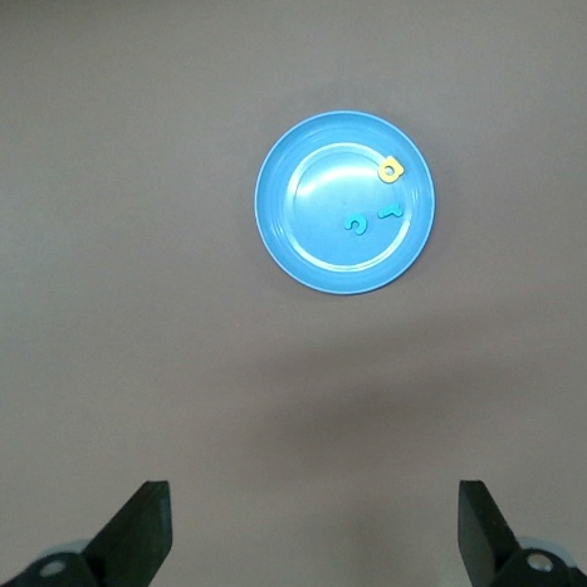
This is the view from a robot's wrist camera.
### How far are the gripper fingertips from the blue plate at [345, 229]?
418 millimeters

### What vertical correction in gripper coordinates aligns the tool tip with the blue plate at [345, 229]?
116 millimeters up

